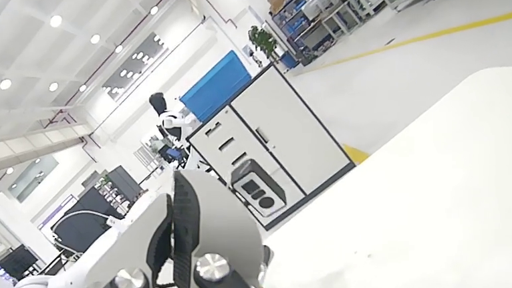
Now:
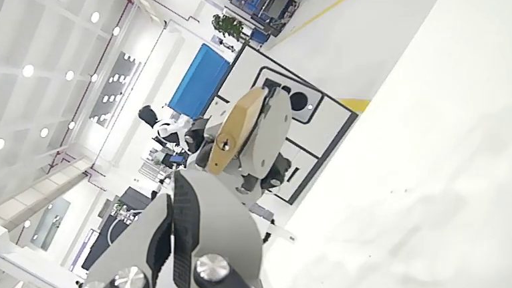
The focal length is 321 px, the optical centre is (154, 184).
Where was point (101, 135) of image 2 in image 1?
[108, 107]
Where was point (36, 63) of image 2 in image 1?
[66, 16]
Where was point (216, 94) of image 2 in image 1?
[229, 103]
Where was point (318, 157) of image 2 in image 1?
[306, 193]
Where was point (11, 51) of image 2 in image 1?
out of view
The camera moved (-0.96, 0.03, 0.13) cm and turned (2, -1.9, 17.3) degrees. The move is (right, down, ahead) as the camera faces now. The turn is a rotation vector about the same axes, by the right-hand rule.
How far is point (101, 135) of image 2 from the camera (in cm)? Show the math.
Same point in image 1: (108, 107)
Lens distortion: small
Without the rotation = (108, 107) rotated by (-2, 1.9, -17.3) degrees = (100, 134)
Disparity in x = 100 - 101 = -1 px, too small to triangulate
Depth: about 628.0 cm
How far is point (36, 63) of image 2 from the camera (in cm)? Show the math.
Same point in image 1: (66, 16)
Lens distortion: small
Without the rotation = (66, 16) rotated by (-2, 1.9, -17.3) degrees = (36, 63)
Disparity in x = 36 - 36 = 0 px, too small to triangulate
Depth: about 495.7 cm
